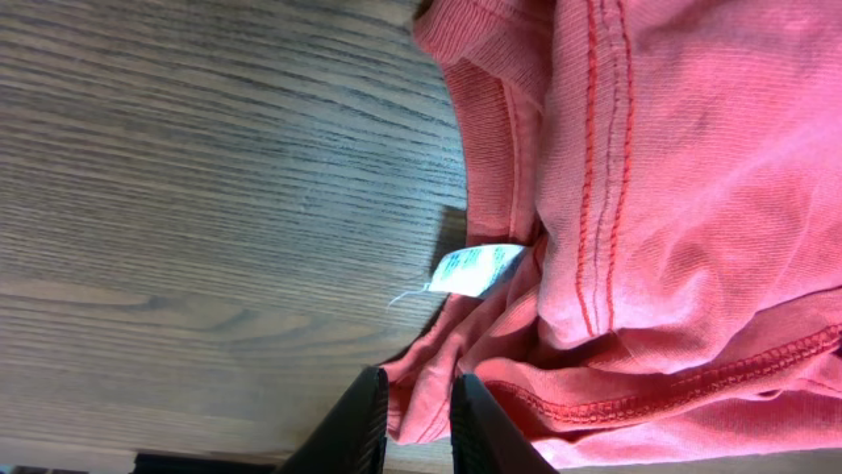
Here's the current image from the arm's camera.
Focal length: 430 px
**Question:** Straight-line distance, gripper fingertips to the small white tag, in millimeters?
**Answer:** 66

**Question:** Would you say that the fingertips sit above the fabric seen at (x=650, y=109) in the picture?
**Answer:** Nope

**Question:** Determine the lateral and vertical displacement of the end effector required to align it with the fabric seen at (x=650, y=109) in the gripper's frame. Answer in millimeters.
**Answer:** right by 49, up by 57

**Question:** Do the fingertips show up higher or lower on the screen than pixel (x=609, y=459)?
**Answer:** Higher

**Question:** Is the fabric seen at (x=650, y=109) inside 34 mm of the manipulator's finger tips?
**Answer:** Nope

